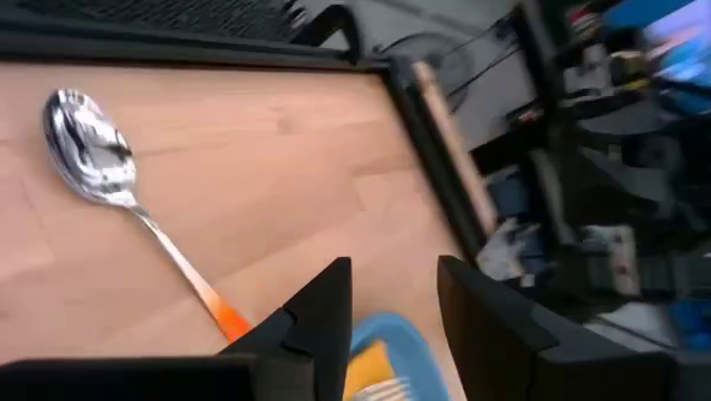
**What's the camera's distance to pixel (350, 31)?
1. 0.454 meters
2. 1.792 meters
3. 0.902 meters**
1. 0.454 meters

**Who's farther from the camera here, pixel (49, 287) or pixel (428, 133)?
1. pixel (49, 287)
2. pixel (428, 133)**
2. pixel (428, 133)

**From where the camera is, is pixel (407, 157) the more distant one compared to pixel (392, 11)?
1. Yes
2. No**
2. No

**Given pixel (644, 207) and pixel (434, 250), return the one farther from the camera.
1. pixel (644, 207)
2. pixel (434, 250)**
2. pixel (434, 250)

